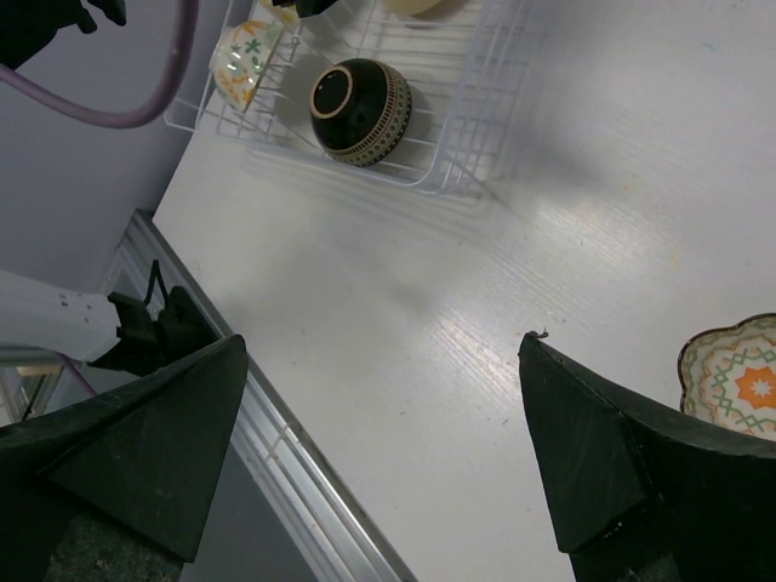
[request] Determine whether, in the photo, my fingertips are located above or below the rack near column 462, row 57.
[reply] The fingertips appear below the rack near column 462, row 57 in the photo.
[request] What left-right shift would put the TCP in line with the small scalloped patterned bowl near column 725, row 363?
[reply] For the fingers to line up with the small scalloped patterned bowl near column 725, row 363, the hand should shift 23.6 cm right.
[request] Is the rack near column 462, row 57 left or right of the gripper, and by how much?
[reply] The horizontal offset in the image from the tool tip to the rack near column 462, row 57 is 6.8 cm right.
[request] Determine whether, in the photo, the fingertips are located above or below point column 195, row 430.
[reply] The fingertips appear above point column 195, row 430 in the photo.
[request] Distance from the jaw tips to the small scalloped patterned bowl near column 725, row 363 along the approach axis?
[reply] The small scalloped patterned bowl near column 725, row 363 lies ahead of the gripper tips, along the gripper axis, by 9.4 cm.
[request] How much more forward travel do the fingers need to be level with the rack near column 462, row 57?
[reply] Along the gripper's pointing direction, the rack near column 462, row 57 lies ahead of the fingertips by 41.3 cm.
